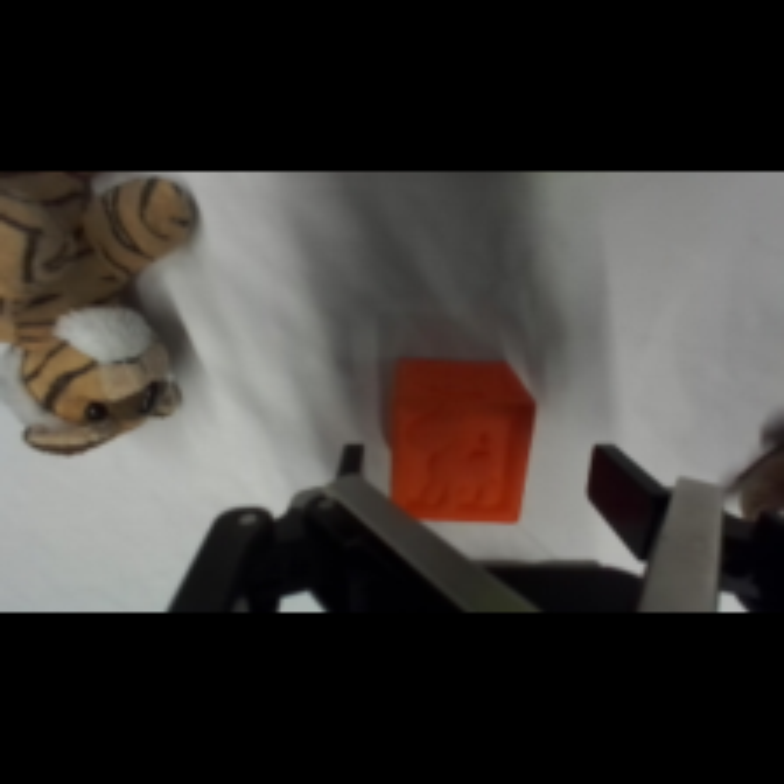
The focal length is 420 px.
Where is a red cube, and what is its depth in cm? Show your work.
Position in the image: (460, 439)
Edge pixels: (390, 439), (530, 439)
Span in the image = 530 - 390 = 140 px
Actual span ≈ 5.6 cm
Distance from the camera = focal length * actual span / span in the image = 420 * 5.6 / 140 = 16.8 cm
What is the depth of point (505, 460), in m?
0.172
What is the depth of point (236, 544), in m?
0.090
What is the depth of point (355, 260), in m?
0.191
